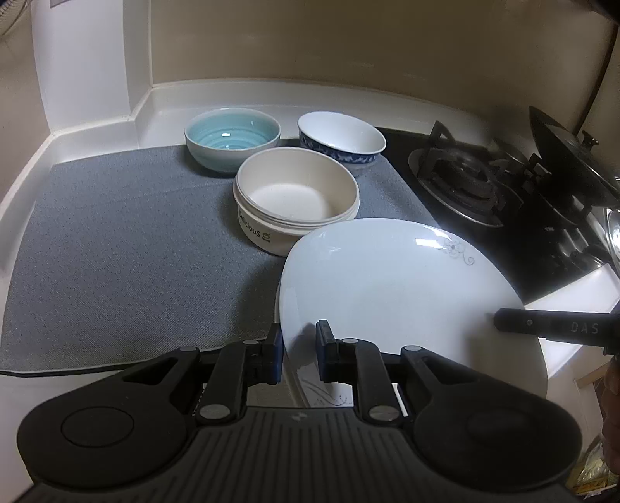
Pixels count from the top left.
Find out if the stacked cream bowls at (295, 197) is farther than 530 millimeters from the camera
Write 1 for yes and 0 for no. 0
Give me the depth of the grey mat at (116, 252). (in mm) 248 millimeters, roughly.
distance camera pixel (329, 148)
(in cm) I'd estimate 31.5 centimeters.
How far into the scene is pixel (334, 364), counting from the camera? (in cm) Pixel (334, 364) sits about 9.9 centimeters away.
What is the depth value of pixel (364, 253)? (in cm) I'd estimate 20.8 centimeters.
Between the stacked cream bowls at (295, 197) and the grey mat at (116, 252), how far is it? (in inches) 8.2 inches or so.
